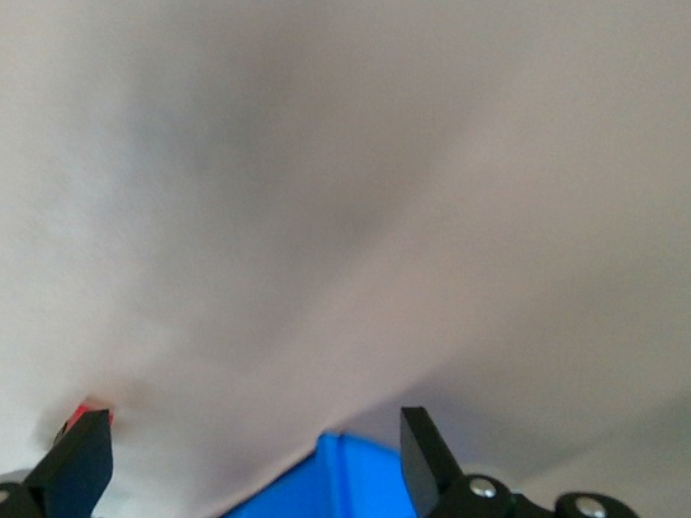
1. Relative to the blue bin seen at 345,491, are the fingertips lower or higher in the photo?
Higher.
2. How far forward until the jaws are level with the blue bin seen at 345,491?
11.4 in.
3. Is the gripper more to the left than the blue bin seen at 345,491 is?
Yes.
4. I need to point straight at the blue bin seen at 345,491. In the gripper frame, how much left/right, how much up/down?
Right 2.7 in / down 8.8 in.
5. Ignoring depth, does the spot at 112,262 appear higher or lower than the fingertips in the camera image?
Higher.
